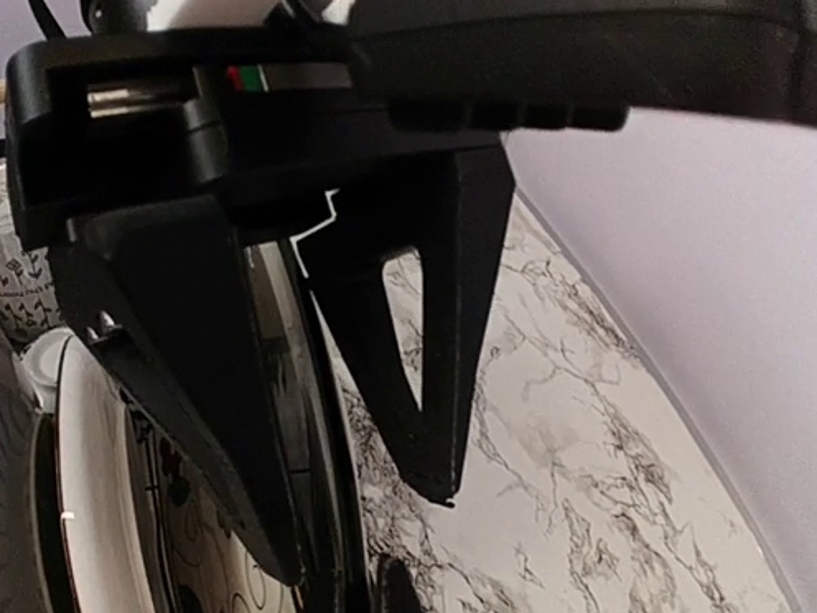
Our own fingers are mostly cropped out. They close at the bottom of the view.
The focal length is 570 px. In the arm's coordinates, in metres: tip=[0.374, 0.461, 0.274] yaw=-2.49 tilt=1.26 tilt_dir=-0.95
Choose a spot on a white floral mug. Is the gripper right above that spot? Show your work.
White floral mug: pixel (15, 279)
Where the gripper would land: (346, 592)
Error right in the image ≈ -0.213 m
Error up in the image ≈ 0.239 m
Image right, in the arm's axes = (cos(yaw), sin(yaw)) = (cos(-2.49), sin(-2.49)) = (-0.795, -0.606)
Image up, in the arm's axes = (-sin(yaw), cos(yaw)) = (0.606, -0.795)
Move = error right × image right + error up × image up = -0.213 × (-0.795, -0.606) + 0.239 × (0.606, -0.795) = (0.314, -0.061) m
Target = tip + move = (0.374, 0.461) + (0.314, -0.061) = (0.688, 0.400) m
Length of the move = √(0.314² + (-0.061)²) = 0.320 m
Lined up (within 0.02 m)? 0.320 ≥ 0.02, so no
